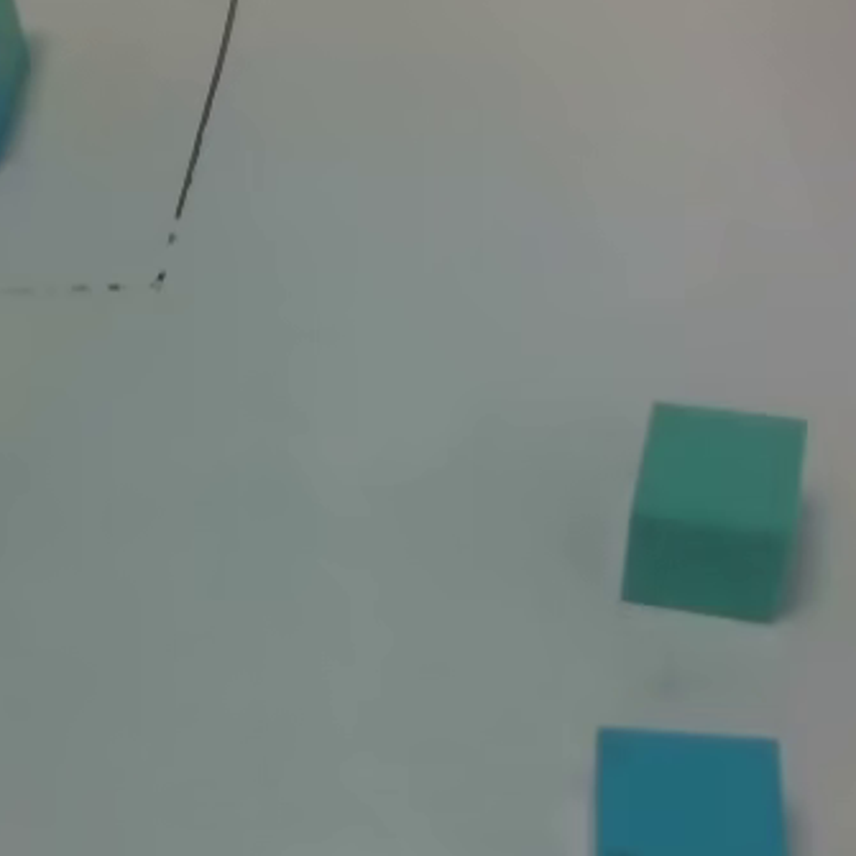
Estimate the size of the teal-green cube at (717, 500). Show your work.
Real span ≈ 5.2 cm
Edges: (700, 610), (732, 411)
Span in pixels = √((732 - 700)² + (610 - 411)²) = 202 px
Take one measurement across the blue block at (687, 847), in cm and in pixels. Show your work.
Real span ≈ 3.9 cm
Edges: (594, 845), (785, 851)
Span in pixels = √((785 - 594)² + (851 - 845)²) = 191 px
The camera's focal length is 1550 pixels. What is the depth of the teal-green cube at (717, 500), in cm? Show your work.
Distance from the camera = focal length · real span / span in pixels = 1550 · 5.2 / 202 = 39.9 cm
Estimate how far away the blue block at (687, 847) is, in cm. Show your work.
Distance from the camera = focal length · real span / span in pixels = 1550 · 3.9 / 191 = 31.6 cm
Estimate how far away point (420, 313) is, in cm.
49.9
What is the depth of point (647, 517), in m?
0.385
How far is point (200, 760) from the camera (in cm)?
40.3
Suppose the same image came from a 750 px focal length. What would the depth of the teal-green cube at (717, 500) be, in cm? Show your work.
Distance from the camera = focal length · real span / span in pixels = 750 · 5.2 / 202 = 19.3 cm
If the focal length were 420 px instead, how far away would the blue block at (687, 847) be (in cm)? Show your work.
Distance from the camera = focal length · real span / span in pixels = 420 · 3.9 / 191 = 8.6 cm
